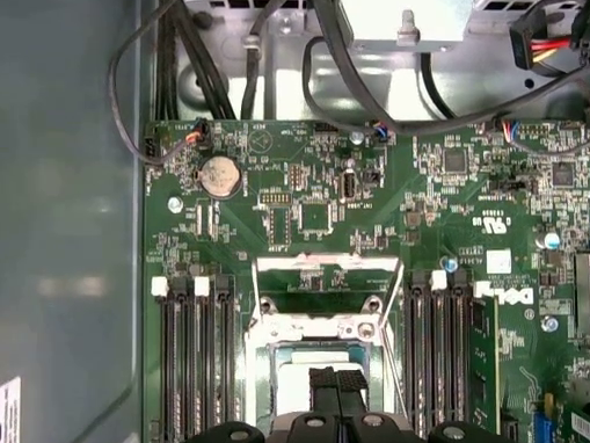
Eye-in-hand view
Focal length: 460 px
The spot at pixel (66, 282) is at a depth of 16.5 cm.
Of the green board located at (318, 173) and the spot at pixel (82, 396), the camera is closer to the spot at pixel (82, 396).
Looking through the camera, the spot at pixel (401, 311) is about 23.7 cm away.
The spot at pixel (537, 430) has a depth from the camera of 23.3 cm.
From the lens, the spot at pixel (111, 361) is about 20.6 cm away.
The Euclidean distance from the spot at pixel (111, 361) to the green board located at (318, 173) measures 13.2 cm.
